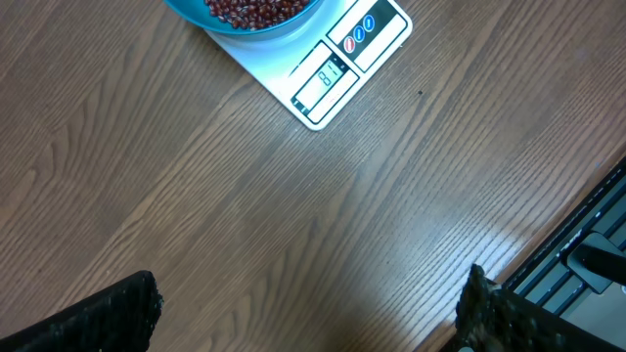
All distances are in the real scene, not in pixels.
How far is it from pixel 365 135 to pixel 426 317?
0.215m

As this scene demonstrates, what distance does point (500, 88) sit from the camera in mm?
339

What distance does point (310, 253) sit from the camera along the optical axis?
1.170 feet

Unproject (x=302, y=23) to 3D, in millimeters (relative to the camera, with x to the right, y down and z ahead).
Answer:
(-11, -145, 300)

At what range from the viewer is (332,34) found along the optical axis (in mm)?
323

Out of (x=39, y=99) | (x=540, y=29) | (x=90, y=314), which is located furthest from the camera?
(x=39, y=99)

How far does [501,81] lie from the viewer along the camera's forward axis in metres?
0.339

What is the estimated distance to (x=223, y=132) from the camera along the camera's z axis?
1.158 feet

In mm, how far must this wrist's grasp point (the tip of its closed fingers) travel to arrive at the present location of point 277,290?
285

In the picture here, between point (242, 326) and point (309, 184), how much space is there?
18.2 cm

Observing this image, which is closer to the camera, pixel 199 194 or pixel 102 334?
pixel 102 334

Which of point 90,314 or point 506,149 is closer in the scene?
point 90,314

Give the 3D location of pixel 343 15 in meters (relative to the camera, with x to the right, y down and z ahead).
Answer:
(0.030, -0.164, 0.321)

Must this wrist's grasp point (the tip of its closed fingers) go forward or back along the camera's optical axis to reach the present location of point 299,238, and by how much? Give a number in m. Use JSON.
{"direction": "forward", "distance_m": 0.261}

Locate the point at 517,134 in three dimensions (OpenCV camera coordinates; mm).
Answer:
(221, -46, 341)

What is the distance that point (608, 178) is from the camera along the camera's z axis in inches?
13.30

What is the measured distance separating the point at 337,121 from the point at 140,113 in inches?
8.75

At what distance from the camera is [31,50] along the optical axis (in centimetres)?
35.7

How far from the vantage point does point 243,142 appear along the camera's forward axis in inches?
13.89

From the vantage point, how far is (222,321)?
14.36 inches

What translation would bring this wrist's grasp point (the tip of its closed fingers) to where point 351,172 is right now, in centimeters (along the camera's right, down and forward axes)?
(4.2, -3.9, 25.5)

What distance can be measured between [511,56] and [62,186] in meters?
0.523

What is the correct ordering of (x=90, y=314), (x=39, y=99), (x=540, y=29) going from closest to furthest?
(x=90, y=314) < (x=540, y=29) < (x=39, y=99)

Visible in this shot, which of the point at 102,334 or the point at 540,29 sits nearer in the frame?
the point at 102,334

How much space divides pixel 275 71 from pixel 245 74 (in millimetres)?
42

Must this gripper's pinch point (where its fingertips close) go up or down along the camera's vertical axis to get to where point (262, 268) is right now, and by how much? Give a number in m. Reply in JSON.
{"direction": "down", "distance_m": 0.070}

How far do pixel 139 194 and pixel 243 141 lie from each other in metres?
0.135
